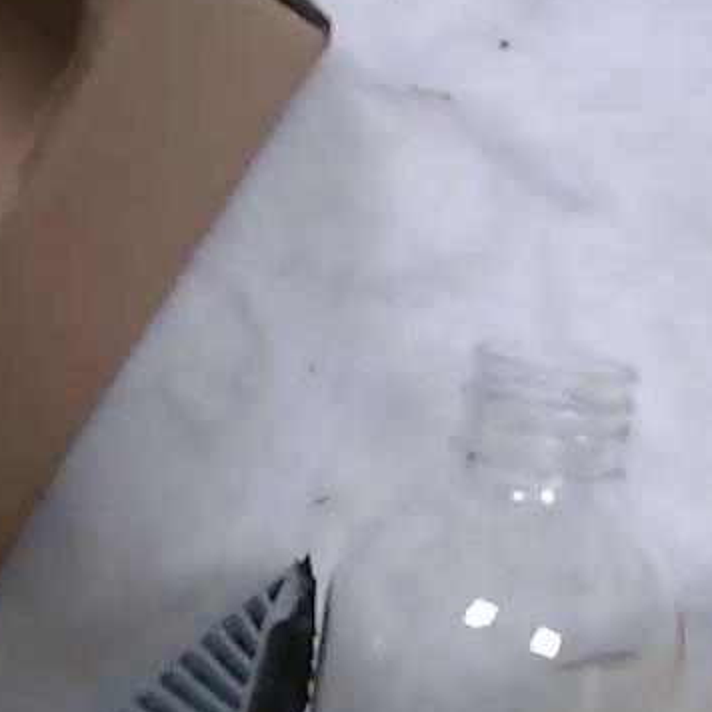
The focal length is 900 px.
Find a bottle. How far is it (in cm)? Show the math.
Position in the image: (499, 653)
Edge pixels: (324, 629), (674, 667)
Size in pixels = √((674 - 324)² + (667 - 629)²) = 352 px
True size ≈ 4.7 cm
Distance = focal length × true size / size in pixels = 900 × 4.7 / 352 = 12.0 cm
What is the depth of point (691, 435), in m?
0.122
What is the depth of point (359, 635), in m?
0.125
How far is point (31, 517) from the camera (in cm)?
13.9
